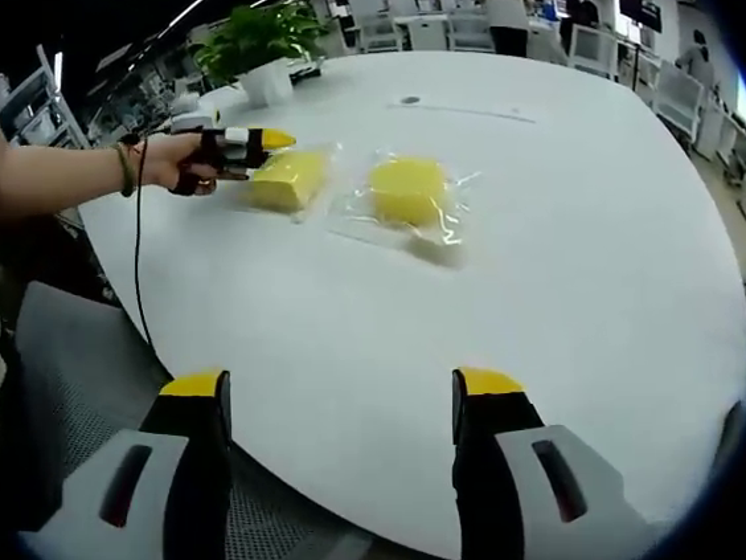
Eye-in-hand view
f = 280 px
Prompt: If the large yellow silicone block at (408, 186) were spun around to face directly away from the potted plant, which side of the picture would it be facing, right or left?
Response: right

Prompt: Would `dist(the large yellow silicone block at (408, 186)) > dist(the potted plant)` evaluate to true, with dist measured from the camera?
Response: no

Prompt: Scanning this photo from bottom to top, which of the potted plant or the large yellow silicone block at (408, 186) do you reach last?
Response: the potted plant

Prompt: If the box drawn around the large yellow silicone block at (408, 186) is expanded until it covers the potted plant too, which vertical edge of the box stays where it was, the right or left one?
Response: right

